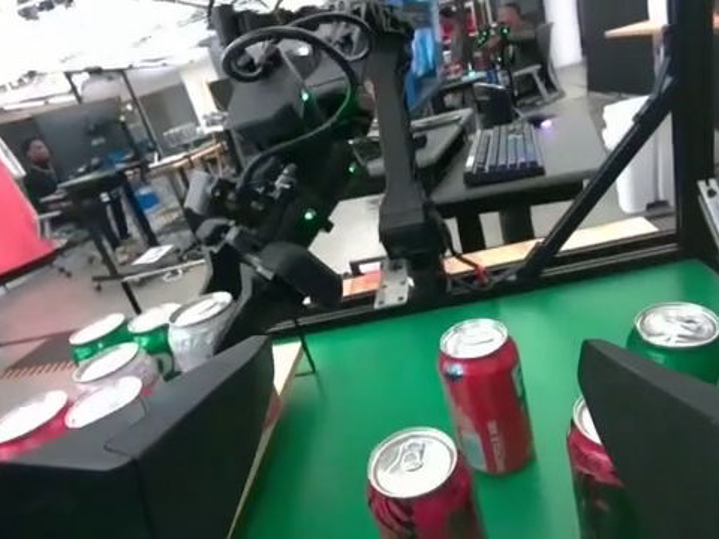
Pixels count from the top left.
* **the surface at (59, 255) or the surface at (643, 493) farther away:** surface at (59, 255)
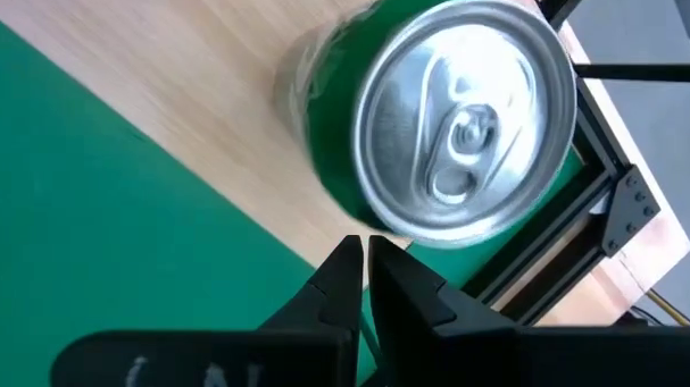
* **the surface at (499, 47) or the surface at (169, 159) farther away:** surface at (169, 159)
